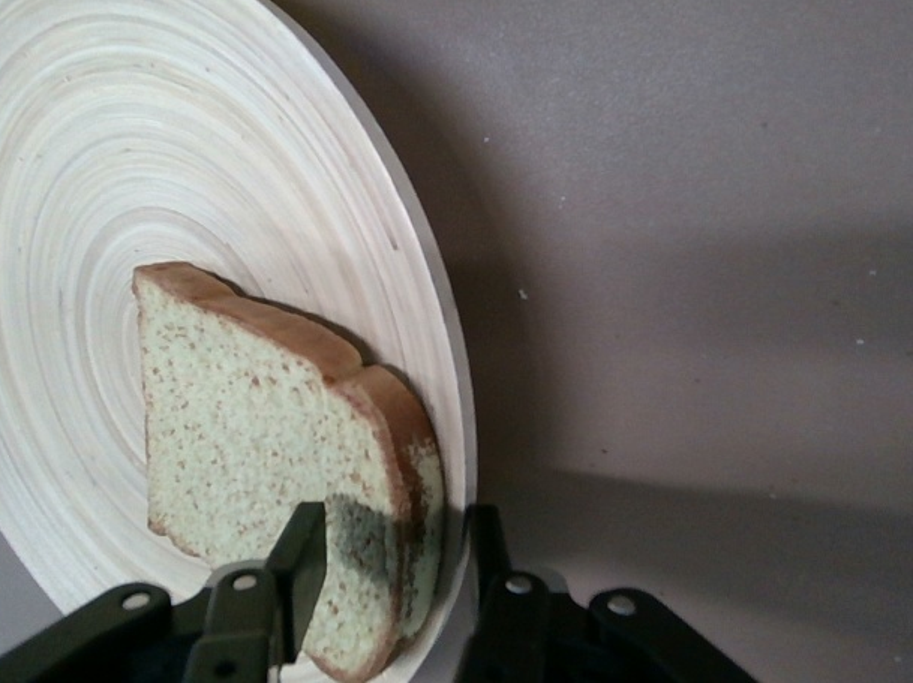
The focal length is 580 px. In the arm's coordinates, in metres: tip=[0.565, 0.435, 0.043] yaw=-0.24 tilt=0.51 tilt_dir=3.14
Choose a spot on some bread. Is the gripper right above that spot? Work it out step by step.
Bread: at (269, 444)
Spot straight below the gripper: (399, 536)
Offset right in the image ≈ -0.043 m
Offset up in the image ≈ 0.021 m
Image right, in the arm's axes = (cos(yaw), sin(yaw)) = (cos(-0.24), sin(-0.24)) = (0.971, -0.238)
Image up, in the arm's axes = (-sin(yaw), cos(yaw)) = (0.238, 0.971)
Move = offset right * image right + offset up * image up = -0.043 * (0.971, -0.238) + 0.021 * (0.238, 0.971) = (-0.037, 0.031) m
New position = tip + move = (0.565, 0.435) + (-0.037, 0.031) = (0.528, 0.466) m
Length of the move = sqrt((-0.037)^2 + 0.031^2) = 0.048 m
Lined up (within 0.02 m)? 0.048 >= 0.02, so no
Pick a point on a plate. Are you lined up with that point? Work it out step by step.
Plate: at (134, 129)
Spot straight below the gripper: (399, 536)
Offset right in the image ≈ -0.130 m
Offset up in the image ≈ 0.120 m
Image right, in the arm's axes = (cos(yaw), sin(yaw)) = (cos(-0.24), sin(-0.24)) = (0.971, -0.238)
Image up, in the arm's axes = (-sin(yaw), cos(yaw)) = (0.238, 0.971)
Move = offset right * image right + offset up * image up = -0.130 * (0.971, -0.238) + 0.120 * (0.238, 0.971) = (-0.098, 0.147) m
New position = tip + move = (0.565, 0.435) + (-0.098, 0.147) = (0.467, 0.582) m
Length of the move = sqrt((-0.098)^2 + 0.147^2) = 0.177 m
Lined up (within 0.02 m)? 0.177 >= 0.02, so no
